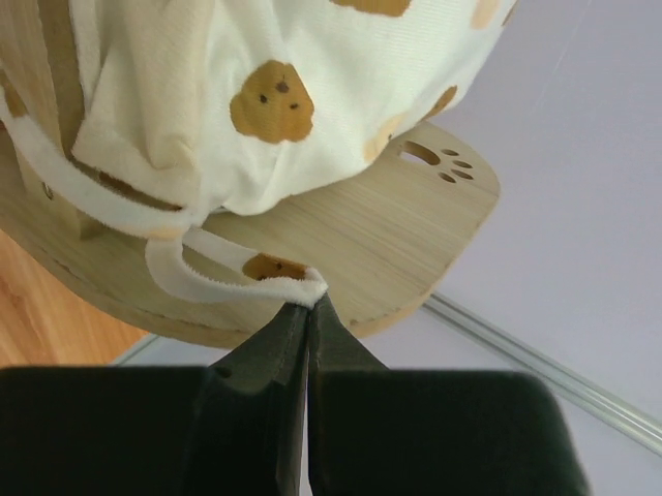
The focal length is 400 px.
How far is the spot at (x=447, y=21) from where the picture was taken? Around 18.5 cm.
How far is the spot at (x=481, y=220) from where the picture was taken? Around 28.9 cm.
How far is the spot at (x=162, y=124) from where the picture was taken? Around 14.1 cm.
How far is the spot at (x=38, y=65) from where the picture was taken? Around 13.9 cm.
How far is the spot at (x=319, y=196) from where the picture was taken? Around 26.5 cm.
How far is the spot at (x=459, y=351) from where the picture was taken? Around 63.4 cm.
